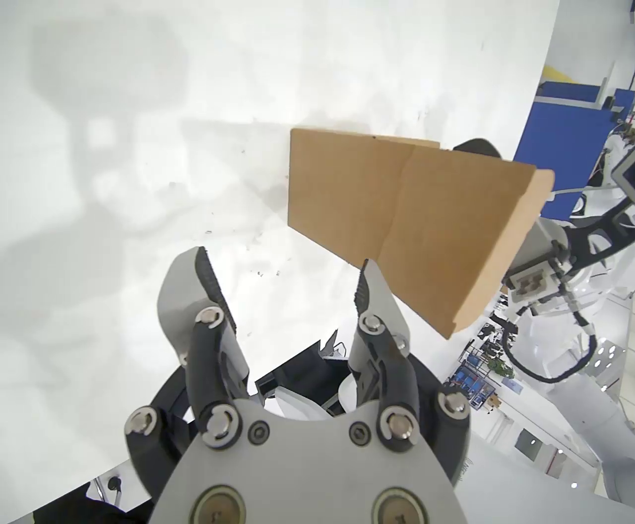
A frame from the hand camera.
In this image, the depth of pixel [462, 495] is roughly 12.5 in.
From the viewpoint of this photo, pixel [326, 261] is 11.0 in away.
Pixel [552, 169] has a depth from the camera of 32.3 in.
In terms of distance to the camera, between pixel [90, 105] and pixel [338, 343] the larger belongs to pixel [338, 343].
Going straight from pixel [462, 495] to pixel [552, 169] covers 43.5 in.
